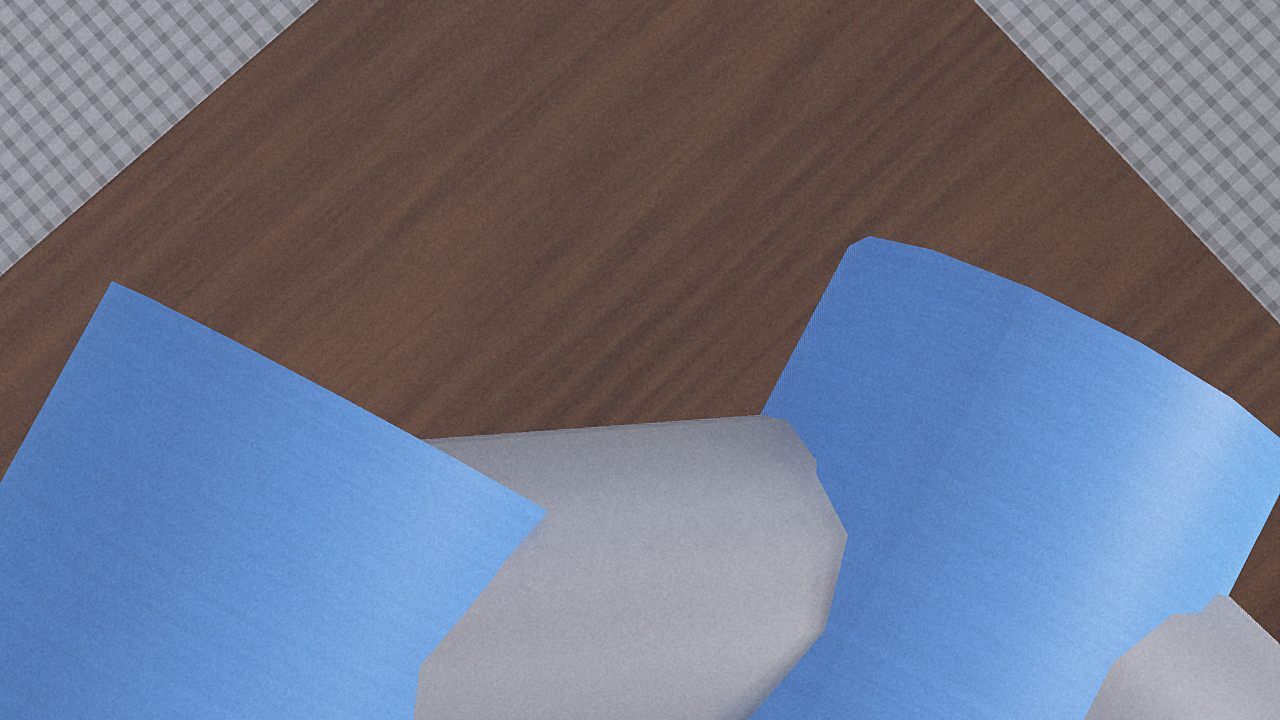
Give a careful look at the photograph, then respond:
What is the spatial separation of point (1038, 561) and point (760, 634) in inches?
2.16

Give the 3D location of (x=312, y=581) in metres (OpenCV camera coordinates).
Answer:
(-0.059, 0.040, 0.479)

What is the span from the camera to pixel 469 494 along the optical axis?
0.490m

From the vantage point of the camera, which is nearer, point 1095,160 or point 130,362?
point 130,362

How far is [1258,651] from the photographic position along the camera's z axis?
1.741 ft

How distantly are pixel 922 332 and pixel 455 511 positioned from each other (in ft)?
0.330

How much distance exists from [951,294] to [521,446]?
0.294ft

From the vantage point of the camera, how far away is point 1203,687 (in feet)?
1.698

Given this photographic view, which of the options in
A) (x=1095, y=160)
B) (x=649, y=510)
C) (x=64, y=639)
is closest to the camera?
(x=64, y=639)

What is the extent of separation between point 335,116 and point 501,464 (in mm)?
457

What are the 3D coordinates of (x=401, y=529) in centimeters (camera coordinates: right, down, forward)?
(-4.3, 3.1, 48.3)

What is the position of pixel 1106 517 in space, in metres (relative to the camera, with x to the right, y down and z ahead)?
(0.090, 0.030, 0.510)

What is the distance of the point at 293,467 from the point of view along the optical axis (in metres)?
0.477

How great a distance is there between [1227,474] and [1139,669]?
0.139 feet

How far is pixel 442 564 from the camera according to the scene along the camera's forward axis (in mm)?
491

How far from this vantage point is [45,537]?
0.487 metres

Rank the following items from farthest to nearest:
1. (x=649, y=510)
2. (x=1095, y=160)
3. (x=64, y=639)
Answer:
(x=1095, y=160), (x=649, y=510), (x=64, y=639)

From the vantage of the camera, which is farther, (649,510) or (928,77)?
(928,77)

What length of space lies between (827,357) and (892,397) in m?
0.023

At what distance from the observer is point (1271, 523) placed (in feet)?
2.971

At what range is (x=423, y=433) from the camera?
93.5 centimetres

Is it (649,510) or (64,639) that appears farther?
(649,510)

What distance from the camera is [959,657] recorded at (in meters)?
0.504
